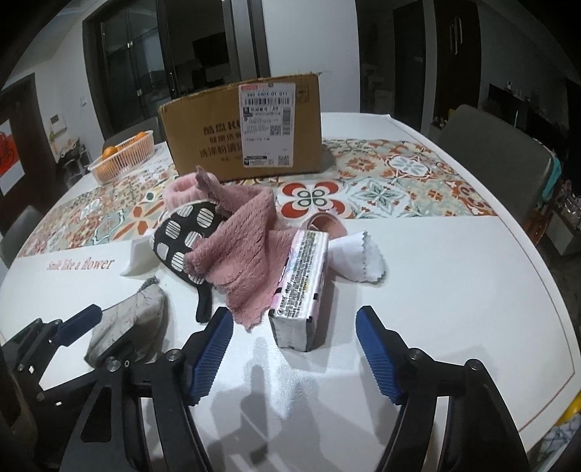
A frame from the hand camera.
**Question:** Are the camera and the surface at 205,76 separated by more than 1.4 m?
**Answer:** Yes.

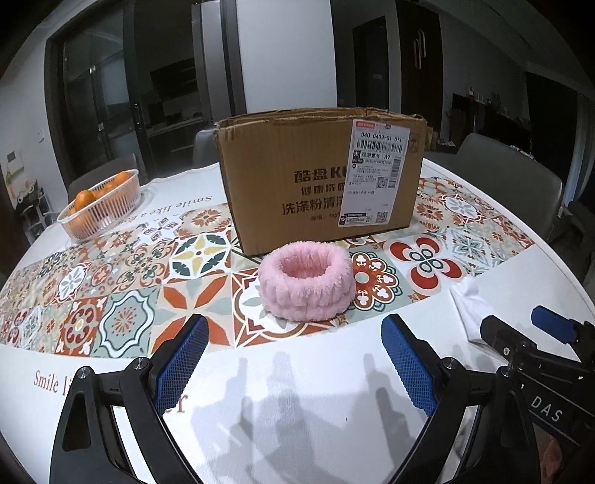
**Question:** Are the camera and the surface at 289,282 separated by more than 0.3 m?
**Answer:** No.

